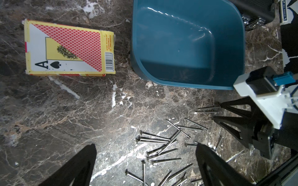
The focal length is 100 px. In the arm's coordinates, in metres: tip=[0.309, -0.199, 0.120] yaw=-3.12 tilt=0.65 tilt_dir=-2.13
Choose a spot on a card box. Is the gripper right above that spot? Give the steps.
Card box: pixel (69, 48)
Going straight down, the gripper lands at: (124, 123)
Gap right in the image ≈ -0.083 m
Gap up in the image ≈ 0.110 m
Image right, in the arm's axes = (cos(yaw), sin(yaw)) = (cos(-3.12), sin(-3.12)) = (-1.000, -0.022)
Image up, in the arm's axes = (-sin(yaw), cos(yaw)) = (0.022, -1.000)
Move = gap right · image right + gap up · image up = -0.083 · (-1.000, -0.022) + 0.110 · (0.022, -1.000) = (0.085, -0.108) m
New position = tip + move = (0.309, -0.199) + (0.085, -0.108) = (0.394, -0.307) m
Length of the move = √(0.085² + (-0.108)²) = 0.137 m
Lined up (within 0.02 m)? 0.137 ≥ 0.02, so no
